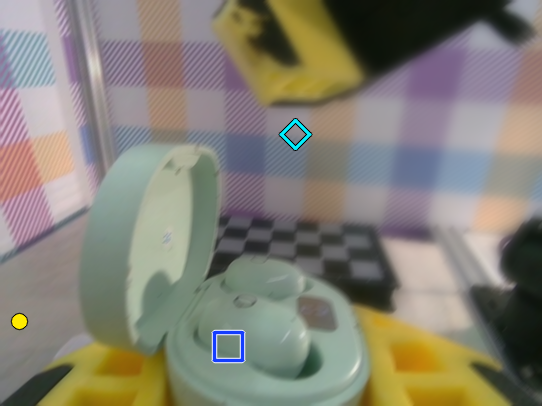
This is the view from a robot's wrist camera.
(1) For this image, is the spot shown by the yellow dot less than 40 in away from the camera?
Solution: Yes.
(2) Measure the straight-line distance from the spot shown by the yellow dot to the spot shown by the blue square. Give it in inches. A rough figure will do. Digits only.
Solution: 19
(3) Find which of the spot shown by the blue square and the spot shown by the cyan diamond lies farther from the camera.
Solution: spot shown by the cyan diamond
